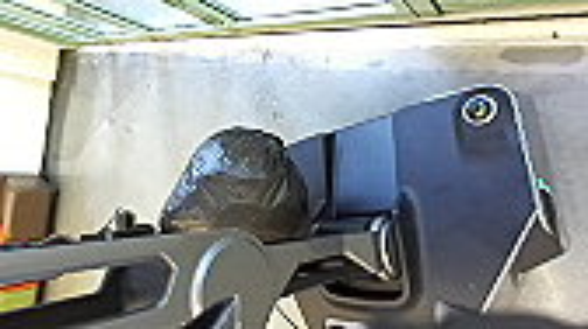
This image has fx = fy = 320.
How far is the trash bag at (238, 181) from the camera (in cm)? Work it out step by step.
True size ≈ 23.3 cm
Edges: (180, 175), (305, 189)
Apparent size = √((305 − 180)² + (189 − 175)²) = 126 px
Depth = focal length × true size ÷ apparent size = 320 × 23.3 ÷ 126 = 59.2 cm
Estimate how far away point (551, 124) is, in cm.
69.9
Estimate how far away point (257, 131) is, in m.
0.63
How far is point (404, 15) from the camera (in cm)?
91.0
